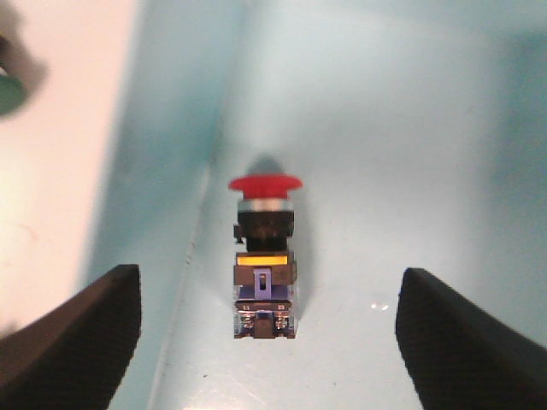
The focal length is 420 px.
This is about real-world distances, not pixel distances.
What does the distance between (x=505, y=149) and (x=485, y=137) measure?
13mm

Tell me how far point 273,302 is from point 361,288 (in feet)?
0.21

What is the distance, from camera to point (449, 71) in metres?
0.24

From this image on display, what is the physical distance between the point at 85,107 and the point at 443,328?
0.24 metres

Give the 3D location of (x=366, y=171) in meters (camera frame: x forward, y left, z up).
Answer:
(0.241, -0.055, 0.014)

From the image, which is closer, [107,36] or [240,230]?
[240,230]

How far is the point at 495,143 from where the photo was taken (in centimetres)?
23.5

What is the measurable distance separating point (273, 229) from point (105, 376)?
0.388ft

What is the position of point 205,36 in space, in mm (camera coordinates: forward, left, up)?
(201, 31, 76)

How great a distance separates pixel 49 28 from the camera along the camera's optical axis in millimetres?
269

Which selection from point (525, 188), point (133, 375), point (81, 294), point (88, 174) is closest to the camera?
point (81, 294)

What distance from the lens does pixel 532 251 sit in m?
0.23

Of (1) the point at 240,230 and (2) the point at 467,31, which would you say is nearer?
(1) the point at 240,230

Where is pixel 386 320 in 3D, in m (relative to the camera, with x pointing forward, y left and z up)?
(0.236, -0.065, -0.070)

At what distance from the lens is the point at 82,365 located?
82 millimetres

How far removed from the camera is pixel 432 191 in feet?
0.78

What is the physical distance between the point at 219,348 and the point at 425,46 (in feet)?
0.68

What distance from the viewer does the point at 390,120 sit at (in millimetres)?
241

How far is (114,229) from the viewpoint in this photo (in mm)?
159

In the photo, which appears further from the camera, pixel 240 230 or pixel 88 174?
pixel 88 174

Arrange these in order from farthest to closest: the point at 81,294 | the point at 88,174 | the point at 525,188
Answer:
the point at 88,174 → the point at 525,188 → the point at 81,294

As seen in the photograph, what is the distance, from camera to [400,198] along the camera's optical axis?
239 mm

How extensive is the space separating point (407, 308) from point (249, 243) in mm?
107
